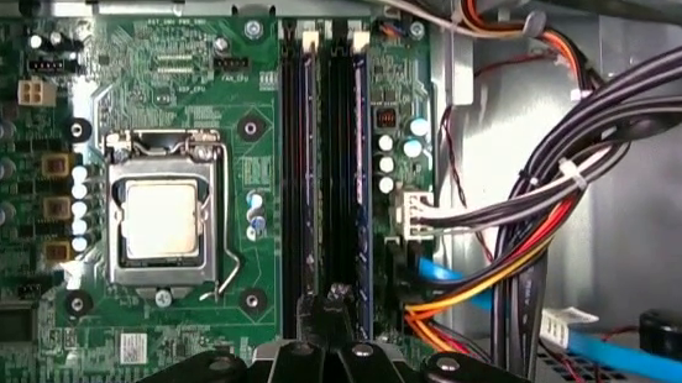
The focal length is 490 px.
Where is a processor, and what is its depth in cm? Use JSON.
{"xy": [162, 221], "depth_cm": 20.6}
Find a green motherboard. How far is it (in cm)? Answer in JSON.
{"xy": [169, 68], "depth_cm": 21.4}
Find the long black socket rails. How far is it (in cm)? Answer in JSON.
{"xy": [334, 168], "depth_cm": 20.8}
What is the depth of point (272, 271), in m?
0.213
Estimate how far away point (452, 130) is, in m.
0.230
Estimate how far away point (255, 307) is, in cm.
21.2
